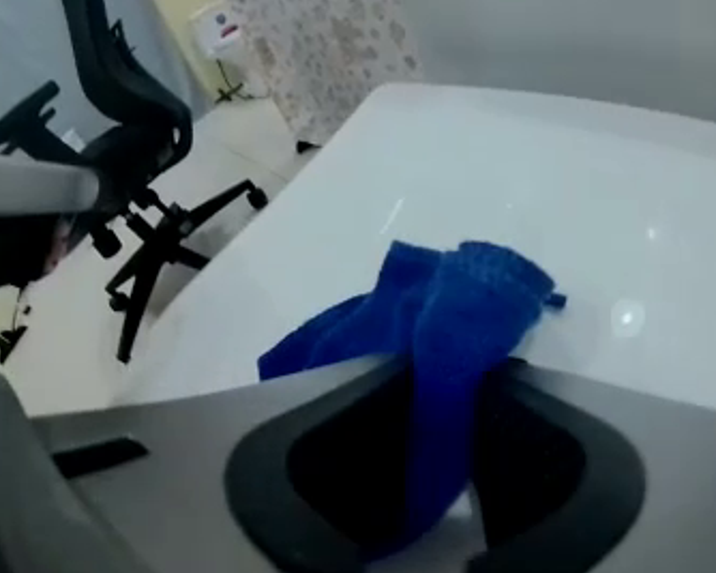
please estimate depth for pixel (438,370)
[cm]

9.4 cm

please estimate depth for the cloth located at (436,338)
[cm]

9.2 cm

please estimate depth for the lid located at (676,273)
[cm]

9.1 cm

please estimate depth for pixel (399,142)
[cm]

20.5 cm

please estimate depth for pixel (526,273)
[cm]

8.8 cm

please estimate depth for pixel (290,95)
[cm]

110.3 cm

